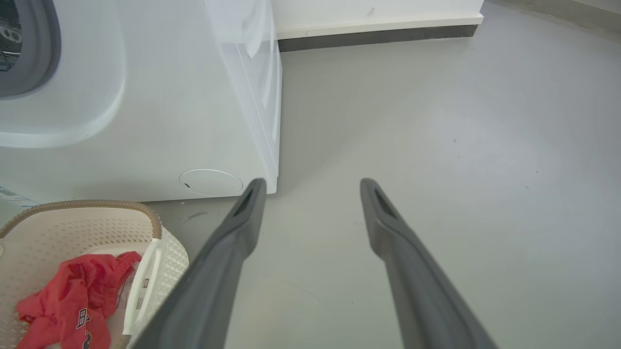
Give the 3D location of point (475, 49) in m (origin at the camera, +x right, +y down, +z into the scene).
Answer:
(0.565, -0.412, 0.788)

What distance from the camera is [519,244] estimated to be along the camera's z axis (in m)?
0.444

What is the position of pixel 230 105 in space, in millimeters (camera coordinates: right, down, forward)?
(-99, -83, 300)

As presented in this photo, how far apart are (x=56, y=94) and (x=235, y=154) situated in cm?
23.8

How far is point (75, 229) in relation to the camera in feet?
1.419

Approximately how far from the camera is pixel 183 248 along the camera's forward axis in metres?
0.429

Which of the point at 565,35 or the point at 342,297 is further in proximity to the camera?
the point at 565,35

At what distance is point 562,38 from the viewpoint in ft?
2.631

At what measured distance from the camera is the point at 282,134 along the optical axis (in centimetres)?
63.6

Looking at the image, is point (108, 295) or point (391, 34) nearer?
point (108, 295)

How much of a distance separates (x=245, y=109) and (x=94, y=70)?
17.5cm

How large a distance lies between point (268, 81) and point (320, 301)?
1.455ft

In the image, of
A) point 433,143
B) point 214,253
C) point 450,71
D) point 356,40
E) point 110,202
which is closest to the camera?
point 214,253

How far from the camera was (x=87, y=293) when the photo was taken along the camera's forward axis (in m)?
0.379

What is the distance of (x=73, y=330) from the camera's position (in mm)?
338

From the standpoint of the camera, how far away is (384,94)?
0.700 m

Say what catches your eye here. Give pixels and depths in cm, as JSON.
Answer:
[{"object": "dark baseboard", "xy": [378, 36], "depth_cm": 81.3}]

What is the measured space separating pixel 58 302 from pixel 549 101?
116.9cm
